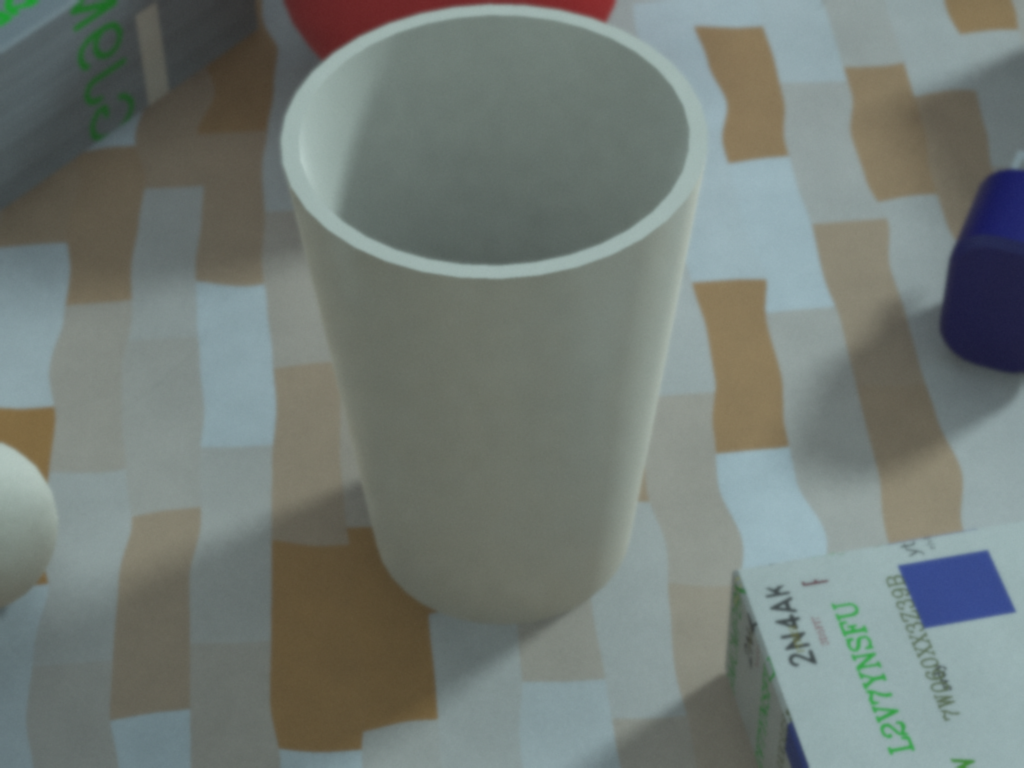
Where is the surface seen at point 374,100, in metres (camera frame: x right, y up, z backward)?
(-0.024, 0.050, -0.436)

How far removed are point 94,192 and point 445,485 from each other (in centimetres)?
15.7

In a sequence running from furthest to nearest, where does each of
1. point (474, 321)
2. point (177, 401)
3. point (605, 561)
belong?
point (177, 401)
point (605, 561)
point (474, 321)

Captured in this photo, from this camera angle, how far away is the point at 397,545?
0.458 m

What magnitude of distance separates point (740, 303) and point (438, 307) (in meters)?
0.144

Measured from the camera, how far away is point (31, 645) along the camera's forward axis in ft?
1.516

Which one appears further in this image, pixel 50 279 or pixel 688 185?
pixel 50 279

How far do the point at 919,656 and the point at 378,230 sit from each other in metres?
0.123

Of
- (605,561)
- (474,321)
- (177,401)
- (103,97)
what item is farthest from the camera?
(103,97)

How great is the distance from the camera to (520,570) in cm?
45.1

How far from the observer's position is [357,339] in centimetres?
41.4

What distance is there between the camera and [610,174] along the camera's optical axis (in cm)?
44.6

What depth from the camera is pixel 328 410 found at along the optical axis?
0.504m

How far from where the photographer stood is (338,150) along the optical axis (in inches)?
17.01

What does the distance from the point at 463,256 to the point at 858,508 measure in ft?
0.303

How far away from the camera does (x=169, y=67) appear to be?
57.2cm

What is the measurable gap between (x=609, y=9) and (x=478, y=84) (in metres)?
0.113

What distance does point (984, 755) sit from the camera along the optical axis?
406 millimetres

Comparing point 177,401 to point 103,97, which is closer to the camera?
point 177,401

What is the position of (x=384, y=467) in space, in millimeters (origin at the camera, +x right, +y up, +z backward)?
(-23, -15, -440)

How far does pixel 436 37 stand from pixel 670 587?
0.114 meters

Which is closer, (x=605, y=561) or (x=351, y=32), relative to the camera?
(x=605, y=561)

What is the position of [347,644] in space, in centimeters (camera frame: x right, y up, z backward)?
(-3.1, -4.8, -46.1)
